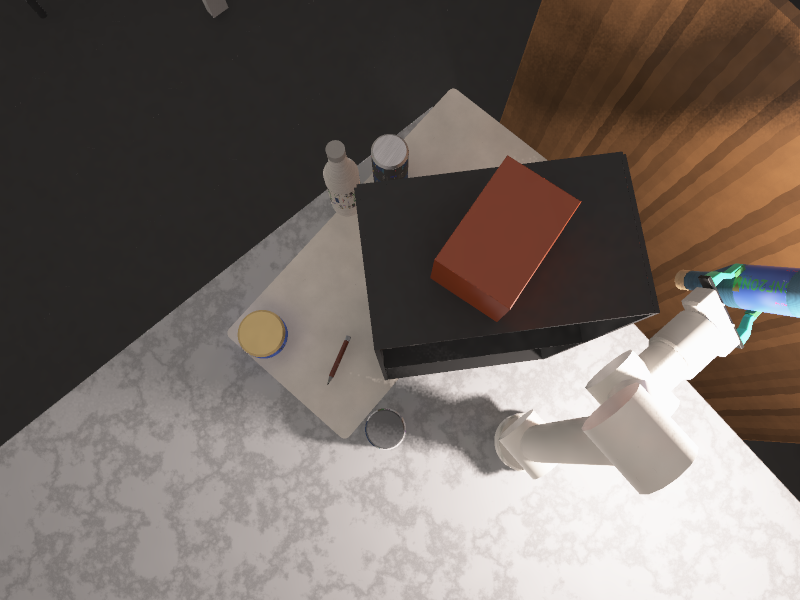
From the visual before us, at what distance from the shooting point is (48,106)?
6.881 feet

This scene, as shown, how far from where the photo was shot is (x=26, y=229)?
201.4cm

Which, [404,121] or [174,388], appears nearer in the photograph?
[174,388]

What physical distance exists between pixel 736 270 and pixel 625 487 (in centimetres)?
46.2

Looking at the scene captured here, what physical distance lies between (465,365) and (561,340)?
270 mm

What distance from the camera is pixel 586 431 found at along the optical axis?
62.1 cm

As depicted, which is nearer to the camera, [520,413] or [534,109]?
[520,413]

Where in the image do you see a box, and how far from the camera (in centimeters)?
[503, 238], 55.7 centimeters

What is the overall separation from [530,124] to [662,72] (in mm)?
510

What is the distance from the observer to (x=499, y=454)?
1.051 metres

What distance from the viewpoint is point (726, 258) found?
1.266 m

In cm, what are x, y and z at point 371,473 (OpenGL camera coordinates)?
(-5.0, -30.5, -107.4)

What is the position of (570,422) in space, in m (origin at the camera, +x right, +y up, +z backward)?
(0.216, -0.155, -0.773)

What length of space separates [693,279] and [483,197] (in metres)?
0.476

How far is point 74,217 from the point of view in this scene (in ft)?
6.634

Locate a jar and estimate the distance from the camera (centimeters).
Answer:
(385,429), 98.4 centimeters

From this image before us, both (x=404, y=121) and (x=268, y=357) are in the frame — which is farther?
(x=404, y=121)

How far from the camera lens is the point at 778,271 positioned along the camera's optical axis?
2.481ft

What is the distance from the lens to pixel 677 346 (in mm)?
752
